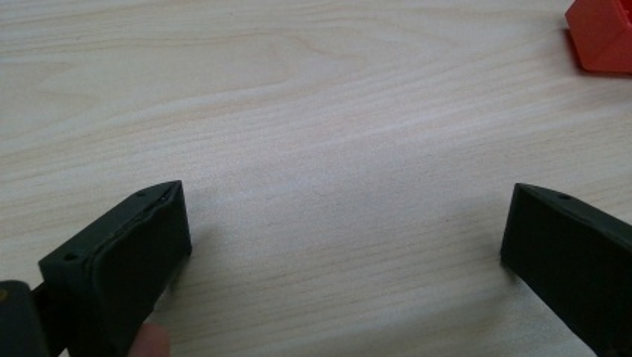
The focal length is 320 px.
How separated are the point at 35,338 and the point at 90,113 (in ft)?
0.33

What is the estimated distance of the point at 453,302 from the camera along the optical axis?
9.1 centimetres

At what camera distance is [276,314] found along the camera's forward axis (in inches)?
3.55

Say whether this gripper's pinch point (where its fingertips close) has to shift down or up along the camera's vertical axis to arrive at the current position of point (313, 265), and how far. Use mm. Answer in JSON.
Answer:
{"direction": "down", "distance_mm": 18}

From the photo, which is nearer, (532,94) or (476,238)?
(476,238)

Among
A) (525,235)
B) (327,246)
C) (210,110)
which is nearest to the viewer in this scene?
(525,235)

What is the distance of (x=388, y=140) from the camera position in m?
0.11

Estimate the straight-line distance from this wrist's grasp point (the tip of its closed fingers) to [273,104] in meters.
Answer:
0.04

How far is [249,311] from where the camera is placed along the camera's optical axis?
3.56 inches

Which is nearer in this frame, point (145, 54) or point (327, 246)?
point (327, 246)

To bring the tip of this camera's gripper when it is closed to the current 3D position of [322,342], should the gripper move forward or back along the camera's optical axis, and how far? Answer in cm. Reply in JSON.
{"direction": "back", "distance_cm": 2.7}

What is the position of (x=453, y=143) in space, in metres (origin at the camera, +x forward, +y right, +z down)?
(0.114, 0.049, -0.012)

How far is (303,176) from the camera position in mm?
109

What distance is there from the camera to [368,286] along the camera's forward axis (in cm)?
9.3

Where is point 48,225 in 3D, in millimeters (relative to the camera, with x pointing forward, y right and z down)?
(102, -85, 15)

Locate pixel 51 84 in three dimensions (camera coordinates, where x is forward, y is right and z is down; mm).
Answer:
(127, -105, -38)

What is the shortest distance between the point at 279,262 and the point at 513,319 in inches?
2.66

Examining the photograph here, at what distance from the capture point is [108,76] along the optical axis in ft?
0.42

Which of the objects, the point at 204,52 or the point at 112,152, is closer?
the point at 112,152

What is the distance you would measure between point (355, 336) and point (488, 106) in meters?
0.09

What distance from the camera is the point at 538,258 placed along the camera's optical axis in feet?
0.24

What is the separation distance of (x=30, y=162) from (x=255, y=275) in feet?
0.30

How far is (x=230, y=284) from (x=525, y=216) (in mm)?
80

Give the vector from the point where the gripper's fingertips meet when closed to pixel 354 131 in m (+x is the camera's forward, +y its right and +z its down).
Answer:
(0.003, 0.004, -0.024)

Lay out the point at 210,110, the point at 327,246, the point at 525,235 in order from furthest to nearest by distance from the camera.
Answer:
the point at 210,110 → the point at 327,246 → the point at 525,235

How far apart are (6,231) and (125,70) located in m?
0.07

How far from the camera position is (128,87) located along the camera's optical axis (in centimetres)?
12.6
